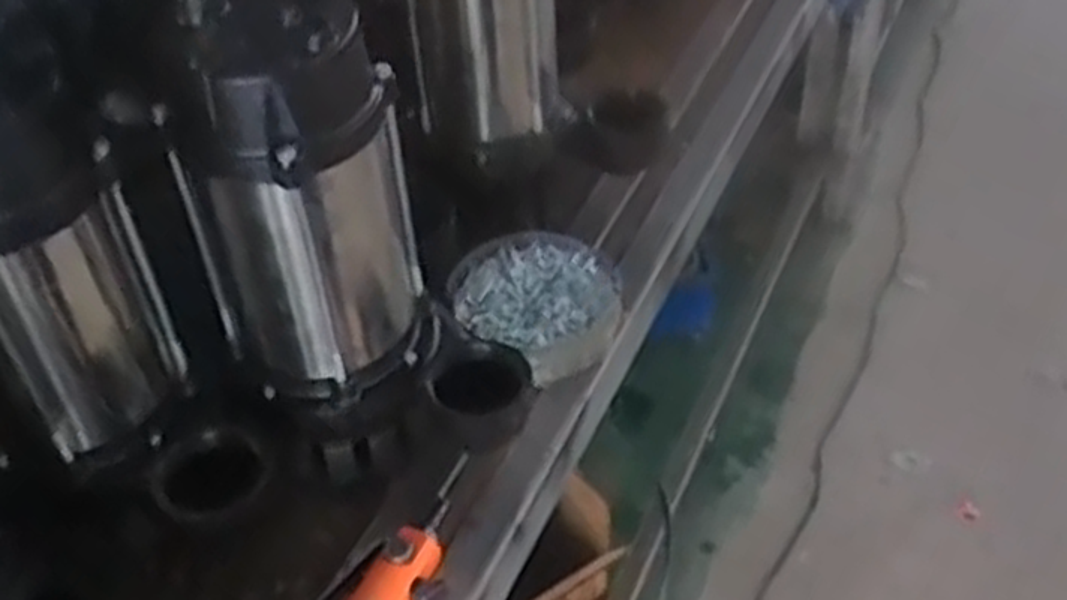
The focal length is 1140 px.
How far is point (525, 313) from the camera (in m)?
0.911
